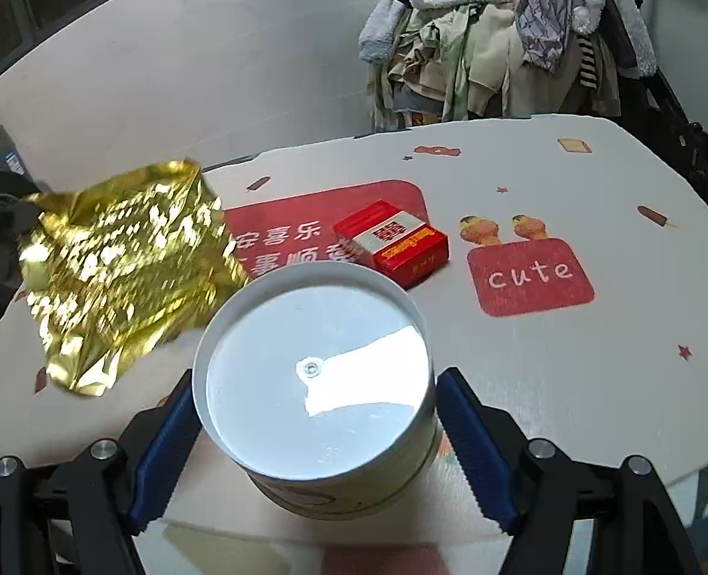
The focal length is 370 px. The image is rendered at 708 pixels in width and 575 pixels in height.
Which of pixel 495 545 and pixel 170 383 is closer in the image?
pixel 495 545

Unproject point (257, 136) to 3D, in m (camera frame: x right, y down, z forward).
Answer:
(-0.312, -0.500, 1.132)

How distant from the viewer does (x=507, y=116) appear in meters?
0.641

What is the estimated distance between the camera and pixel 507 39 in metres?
0.569

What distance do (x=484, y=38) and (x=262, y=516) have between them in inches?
32.42

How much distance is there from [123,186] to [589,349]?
30.7 cm

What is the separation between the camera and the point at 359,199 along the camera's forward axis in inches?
15.49

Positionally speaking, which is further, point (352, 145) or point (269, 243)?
point (352, 145)

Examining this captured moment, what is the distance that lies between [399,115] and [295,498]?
3.519 feet

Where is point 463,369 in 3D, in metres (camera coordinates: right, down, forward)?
(0.069, 0.051, 0.224)

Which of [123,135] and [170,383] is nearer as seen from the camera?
[170,383]

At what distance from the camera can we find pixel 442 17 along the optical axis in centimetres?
64.6

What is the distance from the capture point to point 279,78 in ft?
3.362

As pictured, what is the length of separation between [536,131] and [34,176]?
154.4cm

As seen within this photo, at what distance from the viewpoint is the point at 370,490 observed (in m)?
0.102

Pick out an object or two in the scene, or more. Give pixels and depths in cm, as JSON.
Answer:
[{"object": "gold wrapper", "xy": [124, 268], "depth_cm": 16.8}, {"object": "white tub", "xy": [317, 377], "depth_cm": 10.2}]

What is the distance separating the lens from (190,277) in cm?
18.8

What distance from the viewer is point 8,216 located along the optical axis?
13.4 centimetres
